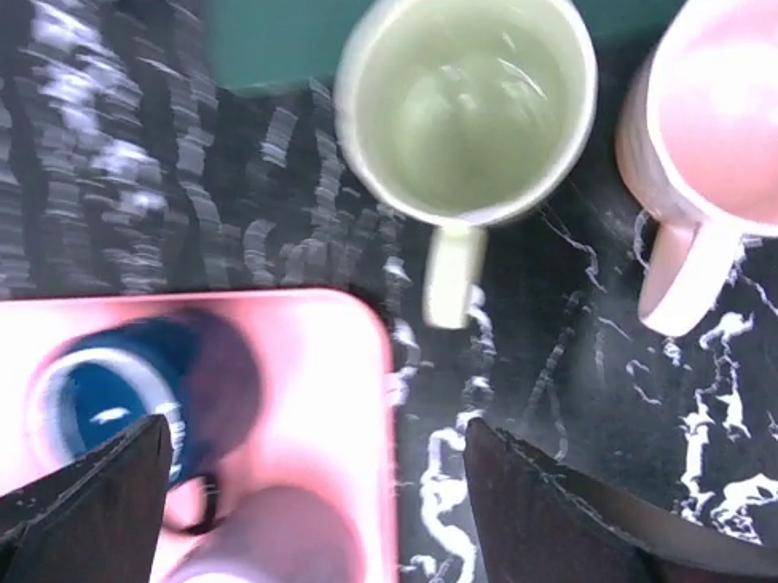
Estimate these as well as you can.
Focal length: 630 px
To be in line with the pink mug @ (748, 104), the fingertips should slide 18.4 cm right.
Projected onto the approach axis, the distance from the fingertips to the pink mug @ (748, 104) comes to 16.8 cm.
